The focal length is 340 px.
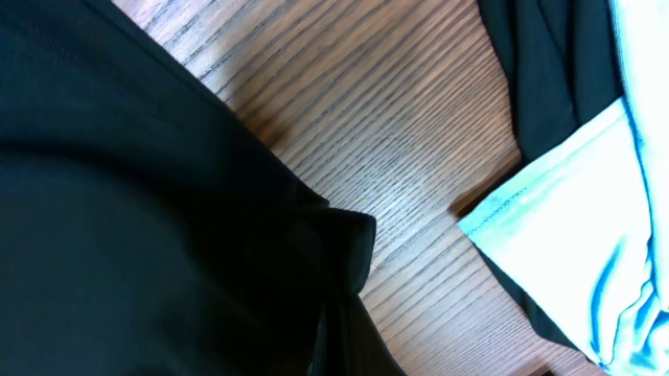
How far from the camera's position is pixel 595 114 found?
0.161 m

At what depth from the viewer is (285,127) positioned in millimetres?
157

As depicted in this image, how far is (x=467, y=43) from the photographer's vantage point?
153 mm

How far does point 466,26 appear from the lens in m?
0.150

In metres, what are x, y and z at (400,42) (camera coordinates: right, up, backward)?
(0.030, 0.063, -0.148)

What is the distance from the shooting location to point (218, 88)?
0.476 feet

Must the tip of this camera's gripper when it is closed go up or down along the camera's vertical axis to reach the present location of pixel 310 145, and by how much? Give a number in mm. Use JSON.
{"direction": "up", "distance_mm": 54}

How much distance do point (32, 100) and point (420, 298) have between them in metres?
0.223

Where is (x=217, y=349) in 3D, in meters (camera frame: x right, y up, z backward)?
(-0.069, -0.098, -0.204)

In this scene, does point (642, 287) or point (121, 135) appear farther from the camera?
point (642, 287)

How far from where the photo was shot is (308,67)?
0.147m

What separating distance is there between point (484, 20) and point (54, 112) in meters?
0.186

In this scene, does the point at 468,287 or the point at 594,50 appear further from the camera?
the point at 468,287

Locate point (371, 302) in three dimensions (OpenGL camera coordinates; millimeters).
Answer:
(25, -73, -213)

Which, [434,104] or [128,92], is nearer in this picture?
[128,92]

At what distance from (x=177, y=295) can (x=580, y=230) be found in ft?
0.748

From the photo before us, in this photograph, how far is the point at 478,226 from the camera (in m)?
0.183

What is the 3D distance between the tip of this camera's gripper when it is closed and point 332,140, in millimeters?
89

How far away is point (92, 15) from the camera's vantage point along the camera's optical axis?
128mm

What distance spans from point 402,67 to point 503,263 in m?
0.125

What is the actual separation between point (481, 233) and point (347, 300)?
12.6cm

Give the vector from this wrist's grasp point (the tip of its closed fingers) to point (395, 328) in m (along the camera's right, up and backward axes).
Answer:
(0.043, -0.060, -0.132)

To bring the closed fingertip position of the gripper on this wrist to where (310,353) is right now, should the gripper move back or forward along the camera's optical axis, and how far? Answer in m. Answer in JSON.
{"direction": "back", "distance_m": 0.035}

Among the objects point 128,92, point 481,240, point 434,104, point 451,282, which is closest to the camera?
point 128,92

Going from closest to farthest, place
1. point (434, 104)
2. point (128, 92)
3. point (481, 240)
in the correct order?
point (128, 92)
point (434, 104)
point (481, 240)

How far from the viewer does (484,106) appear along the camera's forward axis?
0.548ft

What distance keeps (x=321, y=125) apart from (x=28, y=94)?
4.67 inches
